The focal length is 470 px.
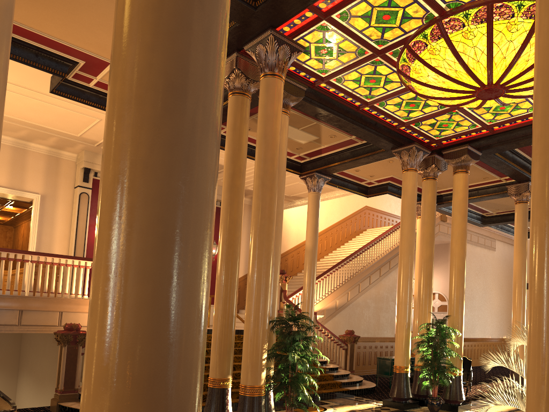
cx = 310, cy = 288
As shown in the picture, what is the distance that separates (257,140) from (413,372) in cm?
957

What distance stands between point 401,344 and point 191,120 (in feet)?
31.1

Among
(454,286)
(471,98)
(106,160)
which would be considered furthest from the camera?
(454,286)

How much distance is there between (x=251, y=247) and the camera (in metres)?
6.61

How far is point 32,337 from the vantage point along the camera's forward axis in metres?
16.0

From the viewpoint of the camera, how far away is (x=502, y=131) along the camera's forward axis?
10.2 m

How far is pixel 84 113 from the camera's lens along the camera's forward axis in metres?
10.6

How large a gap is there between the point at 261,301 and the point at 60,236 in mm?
9356

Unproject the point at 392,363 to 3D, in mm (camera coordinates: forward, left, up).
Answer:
(13348, -2349, -2128)

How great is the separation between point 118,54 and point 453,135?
34.0ft

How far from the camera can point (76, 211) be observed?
13.1m

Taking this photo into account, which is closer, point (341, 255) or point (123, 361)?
point (123, 361)

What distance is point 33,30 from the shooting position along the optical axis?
23.9 ft

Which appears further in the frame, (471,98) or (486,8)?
(471,98)

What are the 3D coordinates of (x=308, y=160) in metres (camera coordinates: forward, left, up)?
(12.72, 0.12, 3.50)

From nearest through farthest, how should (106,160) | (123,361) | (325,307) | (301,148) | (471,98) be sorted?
1. (123,361)
2. (106,160)
3. (471,98)
4. (301,148)
5. (325,307)

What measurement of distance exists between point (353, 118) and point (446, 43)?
302 cm

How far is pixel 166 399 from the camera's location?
1.31 metres

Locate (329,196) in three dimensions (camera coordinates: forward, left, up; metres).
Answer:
(16.45, -0.62, 3.26)

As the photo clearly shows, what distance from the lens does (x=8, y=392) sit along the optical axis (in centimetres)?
1670

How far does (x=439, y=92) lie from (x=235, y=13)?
355 cm

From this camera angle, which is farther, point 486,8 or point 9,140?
point 9,140

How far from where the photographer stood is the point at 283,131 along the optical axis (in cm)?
791
